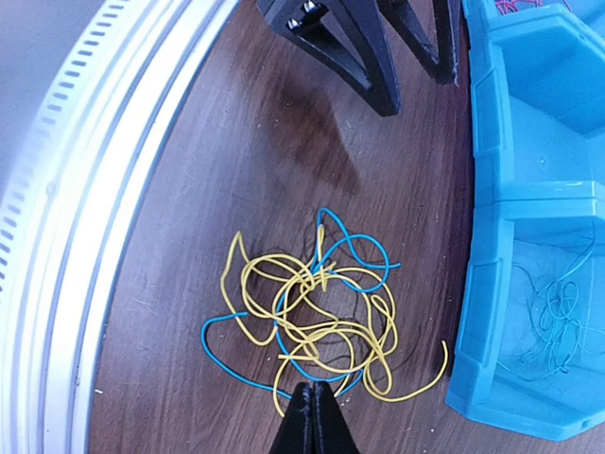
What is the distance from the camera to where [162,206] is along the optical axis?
20.8 centimetres

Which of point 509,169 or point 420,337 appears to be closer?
point 509,169

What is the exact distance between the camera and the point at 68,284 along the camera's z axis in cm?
18.8

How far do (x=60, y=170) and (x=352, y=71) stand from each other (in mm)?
219

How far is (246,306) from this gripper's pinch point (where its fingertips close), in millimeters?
124

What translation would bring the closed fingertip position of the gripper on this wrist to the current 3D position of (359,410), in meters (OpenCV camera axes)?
(0.039, 0.088, 0.123)

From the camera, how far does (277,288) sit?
215mm

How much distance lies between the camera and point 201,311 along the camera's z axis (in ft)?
0.672

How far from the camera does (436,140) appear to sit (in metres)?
0.250

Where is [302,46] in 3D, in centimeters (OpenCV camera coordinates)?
(-0.3, -9.1, 14.7)

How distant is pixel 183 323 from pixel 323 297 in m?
0.099

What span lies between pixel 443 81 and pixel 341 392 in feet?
0.714

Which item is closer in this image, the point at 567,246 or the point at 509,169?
the point at 509,169

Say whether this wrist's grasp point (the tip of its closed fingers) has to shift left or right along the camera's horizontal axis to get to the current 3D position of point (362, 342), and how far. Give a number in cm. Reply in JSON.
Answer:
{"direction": "right", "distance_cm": 3.9}

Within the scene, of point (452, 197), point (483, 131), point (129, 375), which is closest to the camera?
point (129, 375)

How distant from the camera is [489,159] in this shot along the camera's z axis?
8.20 inches

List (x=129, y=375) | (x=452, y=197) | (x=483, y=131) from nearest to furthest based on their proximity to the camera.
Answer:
(x=129, y=375), (x=483, y=131), (x=452, y=197)

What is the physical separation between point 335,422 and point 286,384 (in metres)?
0.158

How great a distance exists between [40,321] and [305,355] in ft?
0.681

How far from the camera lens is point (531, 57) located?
0.207m

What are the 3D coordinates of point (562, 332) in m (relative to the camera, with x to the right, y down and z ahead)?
(0.275, 0.116, 0.256)

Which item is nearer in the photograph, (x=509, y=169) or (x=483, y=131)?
(x=509, y=169)

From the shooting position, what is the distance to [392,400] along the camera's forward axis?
21.9 centimetres

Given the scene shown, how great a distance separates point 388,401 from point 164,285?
189mm

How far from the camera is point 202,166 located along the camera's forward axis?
21.5 centimetres

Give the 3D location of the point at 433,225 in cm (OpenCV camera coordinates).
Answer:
(10.0, 0.1, 24.1)

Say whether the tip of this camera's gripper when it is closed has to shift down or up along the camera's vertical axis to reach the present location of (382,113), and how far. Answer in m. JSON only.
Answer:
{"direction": "up", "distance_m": 0.109}
